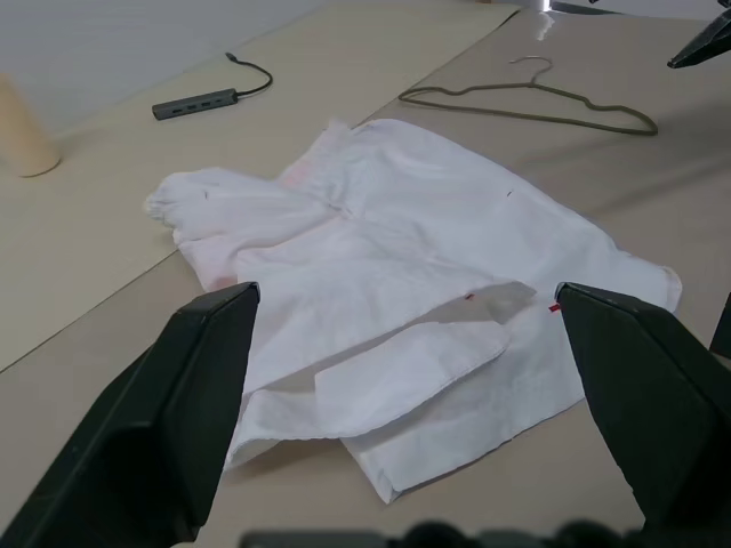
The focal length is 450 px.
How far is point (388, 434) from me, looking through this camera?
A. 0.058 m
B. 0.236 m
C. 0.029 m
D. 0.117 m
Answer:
B. 0.236 m
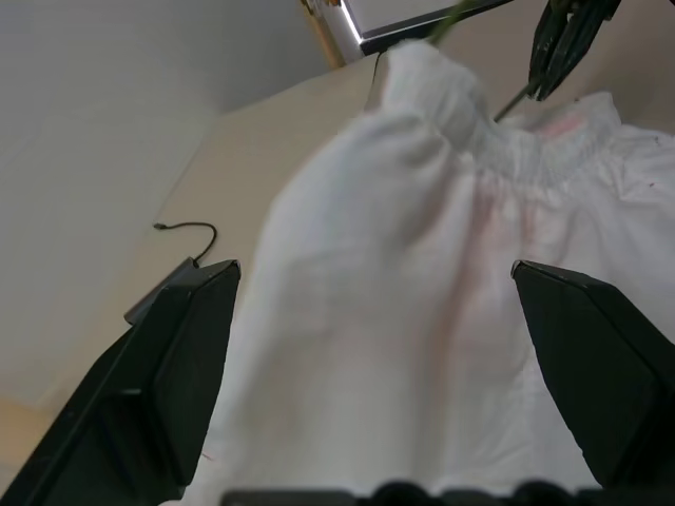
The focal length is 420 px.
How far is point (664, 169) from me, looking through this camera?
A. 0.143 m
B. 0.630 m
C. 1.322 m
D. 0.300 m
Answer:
D. 0.300 m
